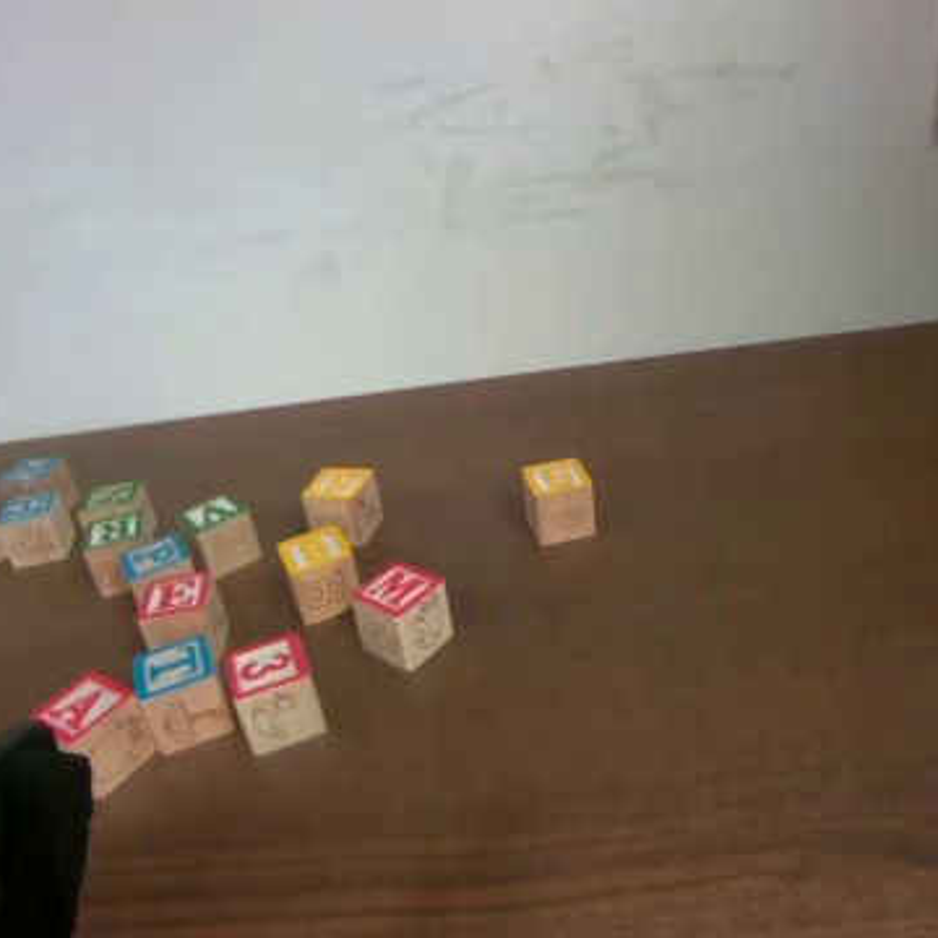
Input: Find the depth of the cube at (183, 699). (Unit: cm) Number only.
Output: 32.8
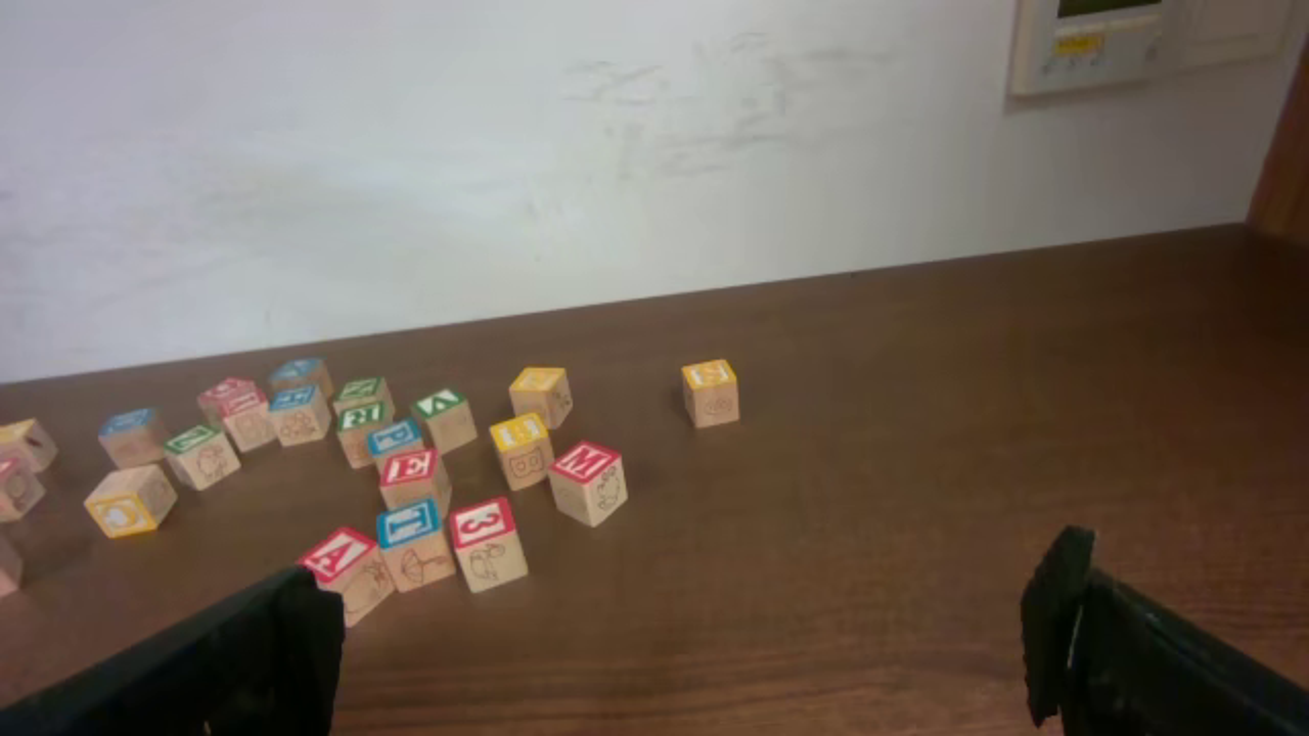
Input: Find the depth of the cube at (416, 548). (Unit: cm) Number only.
Output: 32.8
